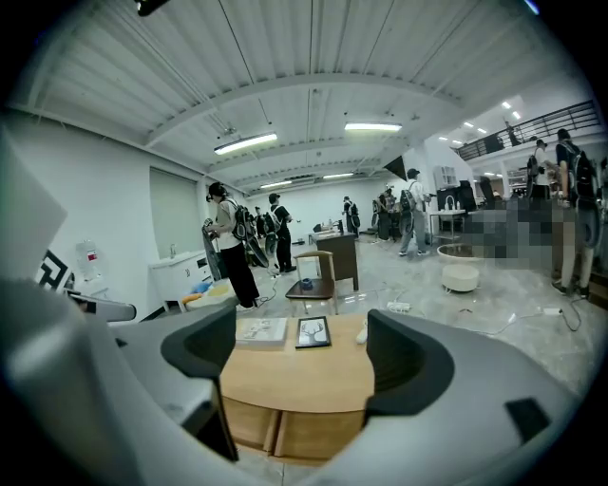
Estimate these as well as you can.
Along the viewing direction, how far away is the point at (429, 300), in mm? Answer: That's 1160 mm.
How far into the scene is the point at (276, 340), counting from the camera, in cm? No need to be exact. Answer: Approximately 57 cm.
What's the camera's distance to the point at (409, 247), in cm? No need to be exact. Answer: Roughly 303 cm.
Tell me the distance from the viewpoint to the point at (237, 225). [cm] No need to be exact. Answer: Close to 155 cm.
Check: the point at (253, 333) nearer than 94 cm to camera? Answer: Yes.
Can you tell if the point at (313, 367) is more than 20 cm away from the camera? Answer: Yes.
